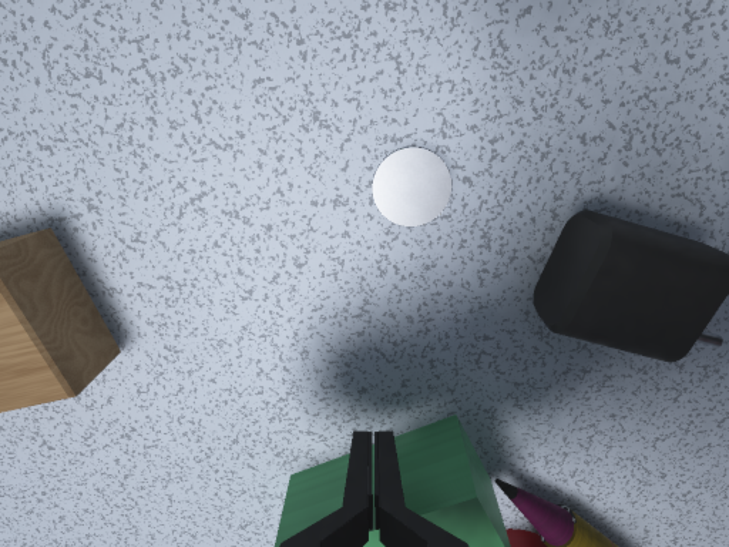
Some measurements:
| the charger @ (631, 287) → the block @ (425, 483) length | 0.09 metres |
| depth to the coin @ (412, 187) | 0.13 metres |
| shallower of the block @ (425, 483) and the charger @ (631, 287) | the charger |
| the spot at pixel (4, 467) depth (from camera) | 0.18 metres |
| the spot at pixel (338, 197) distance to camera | 0.13 metres |
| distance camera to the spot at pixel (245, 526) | 0.19 metres |
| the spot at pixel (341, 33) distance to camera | 0.12 metres |
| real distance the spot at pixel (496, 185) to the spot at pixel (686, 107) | 0.06 metres |
